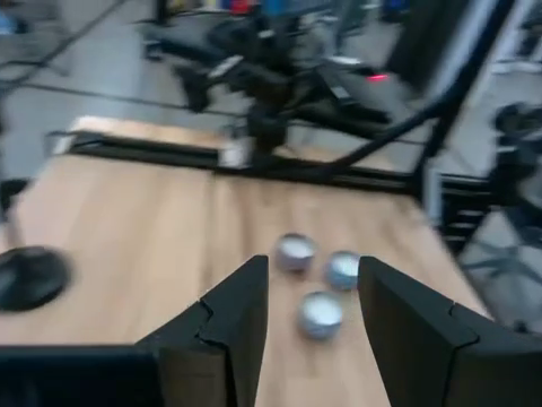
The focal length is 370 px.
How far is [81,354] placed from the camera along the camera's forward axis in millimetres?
35

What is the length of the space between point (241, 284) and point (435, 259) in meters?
0.69

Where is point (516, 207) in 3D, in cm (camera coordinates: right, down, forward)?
(106.9, 1.7, 154.8)

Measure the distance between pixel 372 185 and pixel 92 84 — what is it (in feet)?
9.19

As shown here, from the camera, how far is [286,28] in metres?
0.61

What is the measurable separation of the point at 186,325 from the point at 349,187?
79.1cm

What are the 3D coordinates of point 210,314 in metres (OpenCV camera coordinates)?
(-0.011, 0.021, 0.069)

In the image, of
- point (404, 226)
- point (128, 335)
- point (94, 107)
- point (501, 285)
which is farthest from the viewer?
point (94, 107)

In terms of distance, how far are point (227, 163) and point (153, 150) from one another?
0.512 feet

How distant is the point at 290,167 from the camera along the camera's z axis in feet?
2.65

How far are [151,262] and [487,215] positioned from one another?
810mm

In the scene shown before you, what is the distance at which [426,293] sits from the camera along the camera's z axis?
7.9 centimetres

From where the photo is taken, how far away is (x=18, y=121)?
2.29 m

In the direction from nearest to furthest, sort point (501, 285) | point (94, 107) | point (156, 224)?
point (156, 224)
point (501, 285)
point (94, 107)

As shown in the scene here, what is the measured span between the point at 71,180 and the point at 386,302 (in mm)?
698

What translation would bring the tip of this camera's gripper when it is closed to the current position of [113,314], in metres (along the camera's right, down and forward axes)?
(-0.215, 0.122, 0.362)

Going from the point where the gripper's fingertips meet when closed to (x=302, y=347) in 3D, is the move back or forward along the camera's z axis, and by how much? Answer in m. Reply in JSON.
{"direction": "forward", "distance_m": 0.376}

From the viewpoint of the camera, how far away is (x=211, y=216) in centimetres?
66.0

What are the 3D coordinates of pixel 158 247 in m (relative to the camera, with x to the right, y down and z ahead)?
(-0.176, 0.068, 0.578)

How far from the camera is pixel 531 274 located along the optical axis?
1.87 meters

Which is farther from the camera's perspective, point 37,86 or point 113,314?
point 37,86

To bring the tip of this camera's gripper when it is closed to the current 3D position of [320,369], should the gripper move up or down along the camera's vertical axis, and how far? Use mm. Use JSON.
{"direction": "down", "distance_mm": 193}

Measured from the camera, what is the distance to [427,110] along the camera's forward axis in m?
0.76

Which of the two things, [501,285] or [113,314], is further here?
[501,285]

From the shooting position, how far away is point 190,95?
570 millimetres

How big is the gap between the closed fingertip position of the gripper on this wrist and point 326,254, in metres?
0.54

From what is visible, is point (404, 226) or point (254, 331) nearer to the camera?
point (254, 331)
